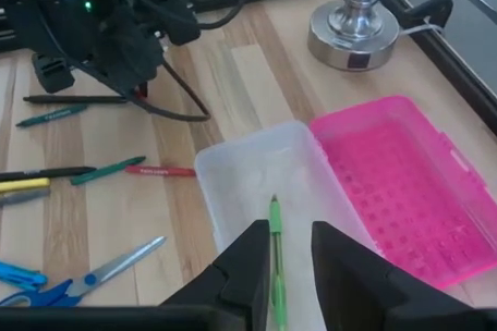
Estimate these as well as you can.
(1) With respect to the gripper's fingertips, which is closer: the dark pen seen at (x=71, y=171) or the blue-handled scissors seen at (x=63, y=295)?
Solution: blue-handled scissors
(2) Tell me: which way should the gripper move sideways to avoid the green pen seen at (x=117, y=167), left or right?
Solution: right
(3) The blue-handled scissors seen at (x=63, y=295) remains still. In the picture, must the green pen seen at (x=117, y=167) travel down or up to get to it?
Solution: down
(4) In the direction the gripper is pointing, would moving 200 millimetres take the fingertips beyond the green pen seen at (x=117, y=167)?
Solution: no
